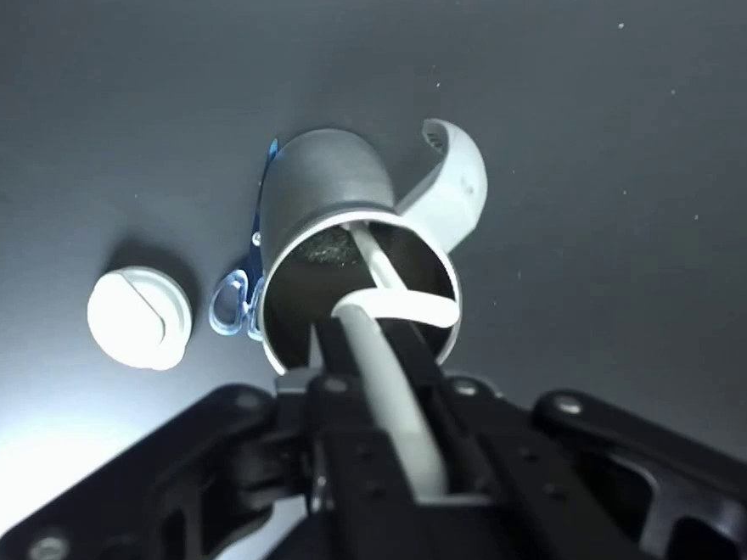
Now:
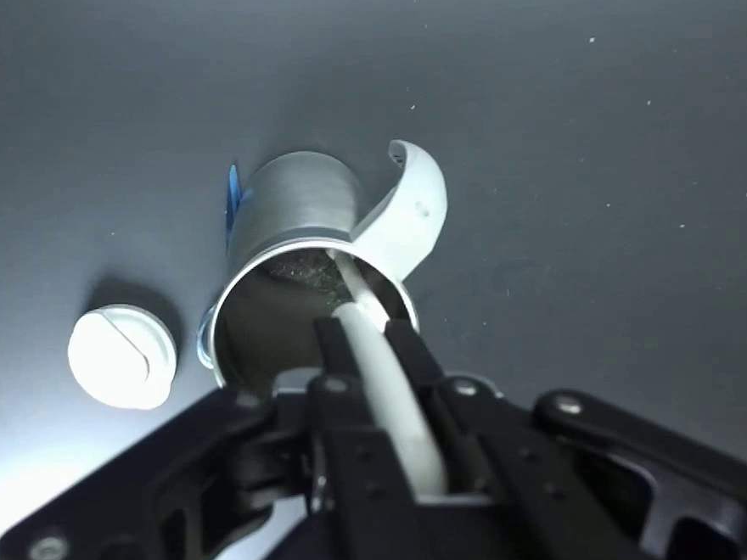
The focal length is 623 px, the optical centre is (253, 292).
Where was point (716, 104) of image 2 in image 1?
[743, 97]
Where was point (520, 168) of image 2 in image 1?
[543, 152]
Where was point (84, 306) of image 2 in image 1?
[104, 267]
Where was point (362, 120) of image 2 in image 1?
[389, 95]
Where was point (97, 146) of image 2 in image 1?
[125, 109]
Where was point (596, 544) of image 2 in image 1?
on the gripper
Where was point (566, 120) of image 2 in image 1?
[592, 105]
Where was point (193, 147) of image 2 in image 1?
[220, 114]
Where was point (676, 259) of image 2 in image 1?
[690, 250]
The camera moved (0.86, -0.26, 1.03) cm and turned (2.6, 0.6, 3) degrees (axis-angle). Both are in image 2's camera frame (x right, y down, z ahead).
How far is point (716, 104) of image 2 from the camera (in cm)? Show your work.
Same point in image 1: (743, 97)
Lens distortion: small
Corrected for the turn = (743, 97) rotated by (-2.6, -0.6, -3) degrees = (716, 105)
Shift in y = 105 − 104 = 1 px, too small to triangulate
Depth by eye ≈ 42.4 cm
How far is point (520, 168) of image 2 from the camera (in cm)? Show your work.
Same point in image 1: (543, 152)
Lens distortion: small
Corrected for the turn = (543, 152) rotated by (-2.6, -0.6, -3) degrees = (526, 167)
Shift in x = 526 − 520 = 6 px, too small to triangulate
Depth by eye ≈ 44.6 cm
